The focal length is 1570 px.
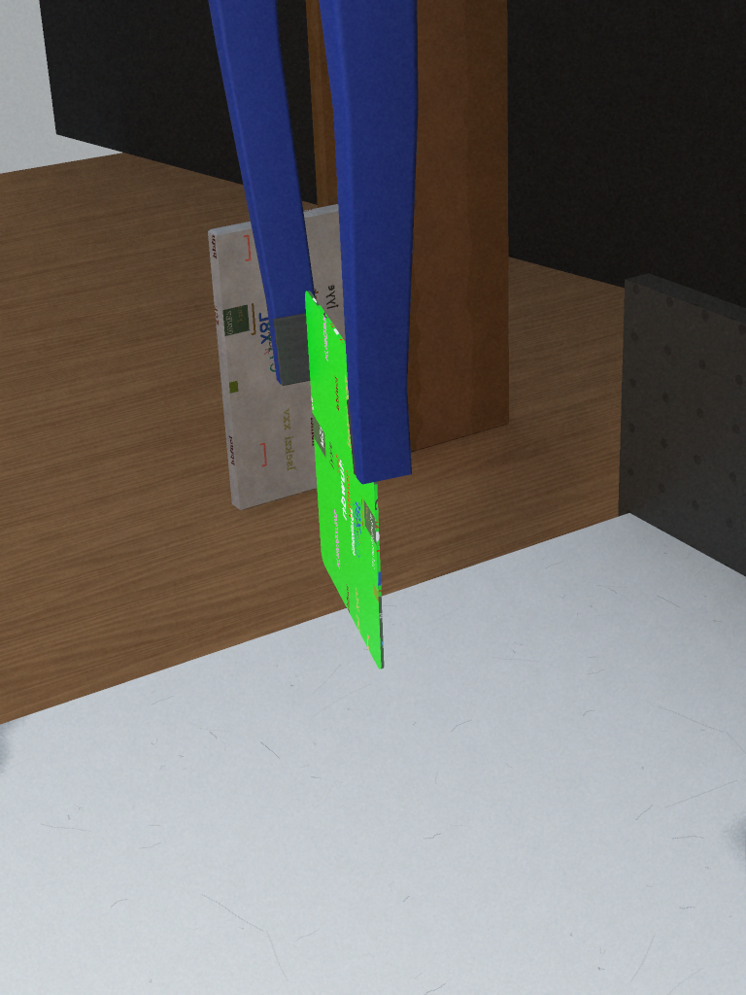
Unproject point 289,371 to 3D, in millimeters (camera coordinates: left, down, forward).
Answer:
(22, -34, 424)

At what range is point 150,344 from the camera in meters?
3.445

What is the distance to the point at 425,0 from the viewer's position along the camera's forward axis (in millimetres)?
2545

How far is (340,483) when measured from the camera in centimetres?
40.7

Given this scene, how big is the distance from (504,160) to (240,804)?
2.101 meters

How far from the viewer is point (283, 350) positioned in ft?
1.381

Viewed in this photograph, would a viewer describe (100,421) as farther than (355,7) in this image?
Yes

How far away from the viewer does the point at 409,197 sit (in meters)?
0.323

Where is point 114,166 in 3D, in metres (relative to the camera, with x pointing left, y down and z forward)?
(0.816, -1.043, 4.955)

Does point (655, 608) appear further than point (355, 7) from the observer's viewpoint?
Yes

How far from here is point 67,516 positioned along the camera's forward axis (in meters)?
2.680

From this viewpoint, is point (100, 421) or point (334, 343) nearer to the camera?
point (334, 343)

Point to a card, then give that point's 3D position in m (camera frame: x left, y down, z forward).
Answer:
(341,487), at (0.008, -0.003, 0.407)

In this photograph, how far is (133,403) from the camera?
313.4 cm

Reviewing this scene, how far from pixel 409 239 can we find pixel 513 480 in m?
2.419

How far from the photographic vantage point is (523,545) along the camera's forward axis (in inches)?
98.96

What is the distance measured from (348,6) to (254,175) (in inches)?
4.58
